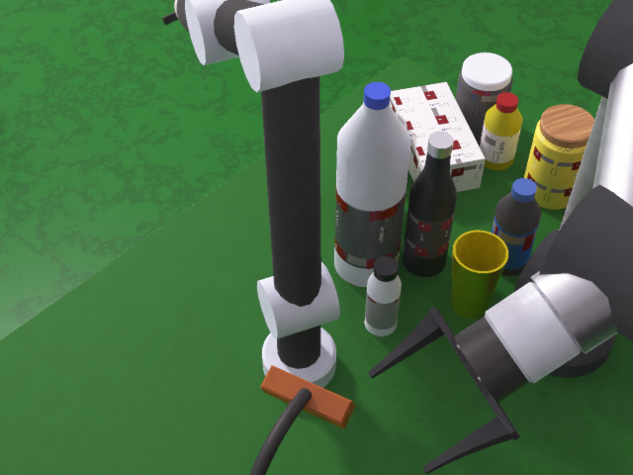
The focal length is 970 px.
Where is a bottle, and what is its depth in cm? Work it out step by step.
Position in the image: (500, 133)
Opposite edges: (483, 127), (518, 134)
Span in the image = √((518 − 483)² + (134 − 127)²) = 36 px
Real span ≈ 5.2 cm
Depth = focal length × real span / span in the image = 970 × 5.2 / 36 = 140.1 cm
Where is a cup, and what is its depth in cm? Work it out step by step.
Position in the image: (474, 283)
Opposite edges: (452, 273), (500, 275)
Span in the image = √((500 − 452)² + (275 − 273)²) = 48 px
Real span ≈ 6.0 cm
Depth = focal length × real span / span in the image = 970 × 6.0 / 48 = 121.2 cm
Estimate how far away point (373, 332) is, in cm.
125.3
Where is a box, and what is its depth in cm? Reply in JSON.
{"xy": [437, 116], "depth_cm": 143.2}
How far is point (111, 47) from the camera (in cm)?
297.6
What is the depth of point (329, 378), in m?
1.201
